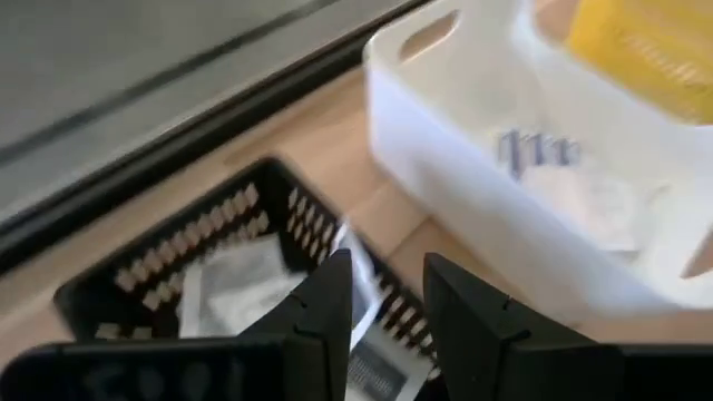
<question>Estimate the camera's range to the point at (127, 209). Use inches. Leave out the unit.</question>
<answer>8.7</answer>
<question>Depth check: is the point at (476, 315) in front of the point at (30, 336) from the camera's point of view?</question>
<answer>yep</answer>
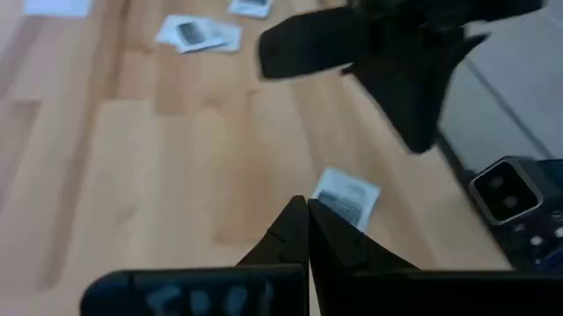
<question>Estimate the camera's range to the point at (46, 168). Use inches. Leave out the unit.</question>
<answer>8.0</answer>
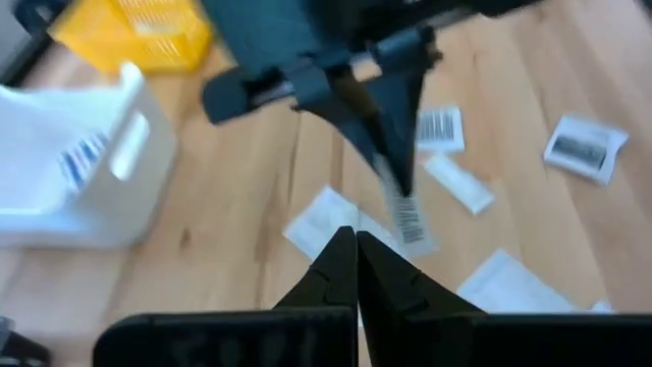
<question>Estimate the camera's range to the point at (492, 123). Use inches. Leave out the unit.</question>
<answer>11.6</answer>
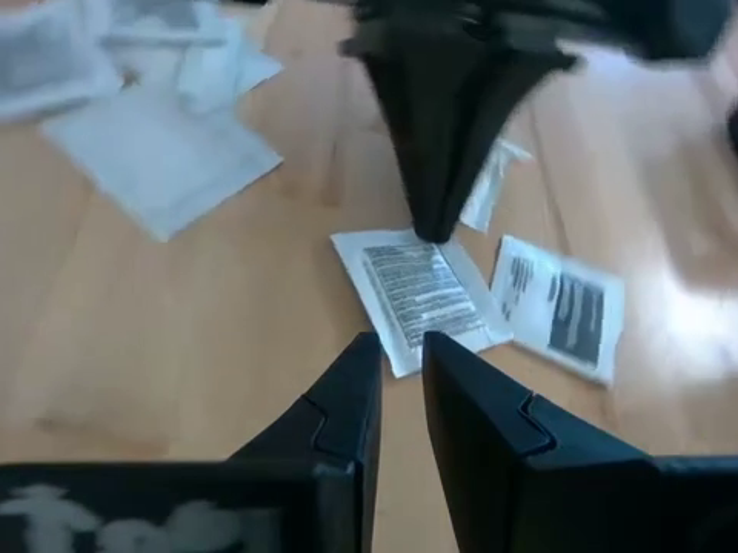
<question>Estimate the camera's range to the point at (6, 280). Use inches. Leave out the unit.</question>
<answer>5.7</answer>
